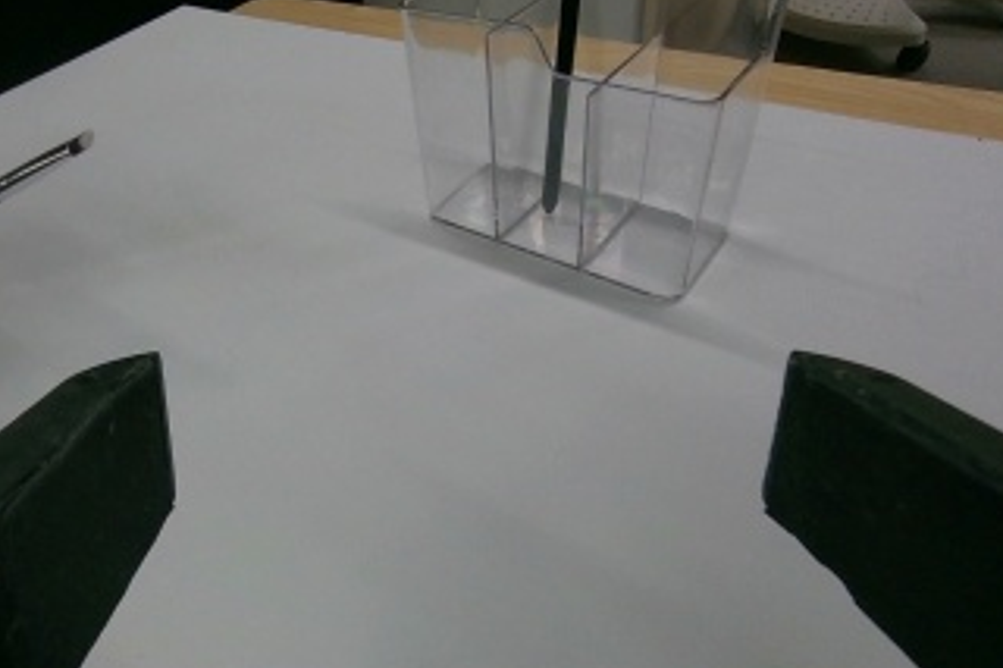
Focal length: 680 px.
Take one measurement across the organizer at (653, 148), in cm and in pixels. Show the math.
Real size ≈ 13.5 cm
Edges: (408, 62), (748, 149)
Size in the image = √((748 - 408)² + (149 - 62)²) = 351 px
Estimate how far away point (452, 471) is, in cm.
22.7
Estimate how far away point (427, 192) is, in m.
0.323
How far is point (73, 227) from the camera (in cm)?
37.4
